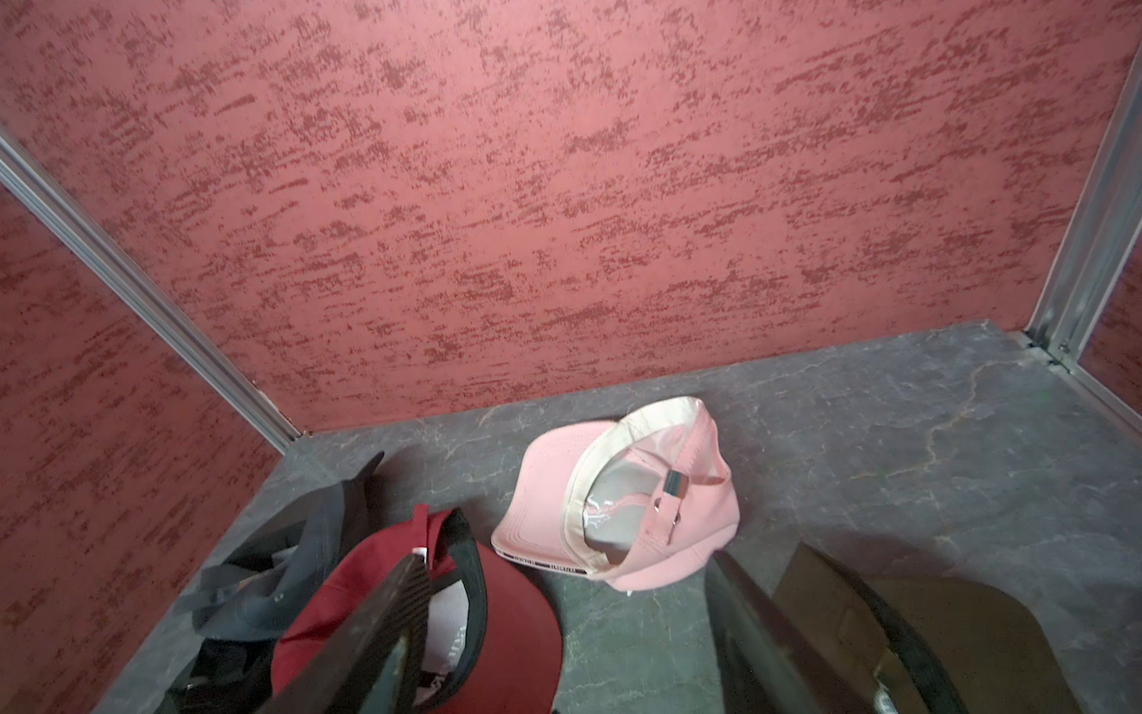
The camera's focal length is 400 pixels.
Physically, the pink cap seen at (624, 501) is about 0.26 meters in length.
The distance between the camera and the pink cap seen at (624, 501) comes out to 0.44 meters.
